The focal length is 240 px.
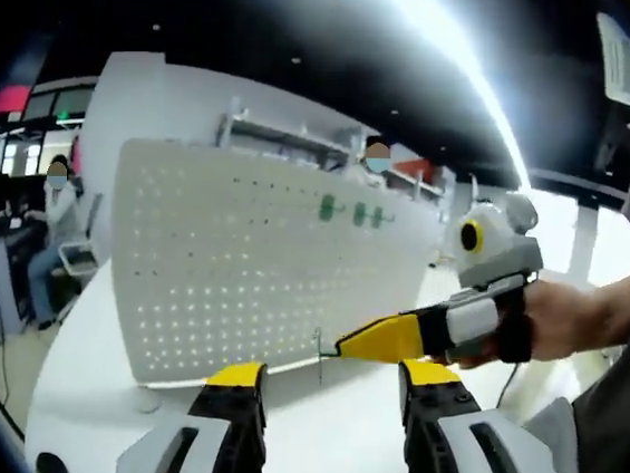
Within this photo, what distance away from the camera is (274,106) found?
8.983 feet

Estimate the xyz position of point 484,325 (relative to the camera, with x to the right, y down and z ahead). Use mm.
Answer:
(97, 50, 103)

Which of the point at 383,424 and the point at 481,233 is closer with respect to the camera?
the point at 481,233

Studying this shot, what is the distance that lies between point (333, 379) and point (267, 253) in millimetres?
279

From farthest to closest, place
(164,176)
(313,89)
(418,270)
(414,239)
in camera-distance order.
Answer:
(313,89), (418,270), (414,239), (164,176)

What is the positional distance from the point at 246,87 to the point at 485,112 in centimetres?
311.9

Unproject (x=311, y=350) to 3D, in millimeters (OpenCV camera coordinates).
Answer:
(-9, 230, 440)

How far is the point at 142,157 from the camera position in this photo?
22.1 cm

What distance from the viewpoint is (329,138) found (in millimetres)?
3259

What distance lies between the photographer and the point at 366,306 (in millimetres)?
506

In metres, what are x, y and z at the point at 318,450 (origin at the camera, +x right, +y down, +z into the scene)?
(-0.001, 0.293, 0.228)

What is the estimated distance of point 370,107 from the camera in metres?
3.00

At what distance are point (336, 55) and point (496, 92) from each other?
1856 millimetres

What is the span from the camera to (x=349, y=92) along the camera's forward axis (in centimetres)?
270.0

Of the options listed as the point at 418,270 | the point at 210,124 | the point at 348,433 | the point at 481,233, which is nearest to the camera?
the point at 481,233

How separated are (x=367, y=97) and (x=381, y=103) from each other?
229 millimetres

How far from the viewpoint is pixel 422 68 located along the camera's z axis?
6.233 feet

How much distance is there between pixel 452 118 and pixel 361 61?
163.7 cm

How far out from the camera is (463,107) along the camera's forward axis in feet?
7.71

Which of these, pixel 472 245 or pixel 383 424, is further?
pixel 383 424

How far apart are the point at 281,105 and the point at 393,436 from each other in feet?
10.82

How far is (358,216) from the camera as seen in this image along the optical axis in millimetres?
435
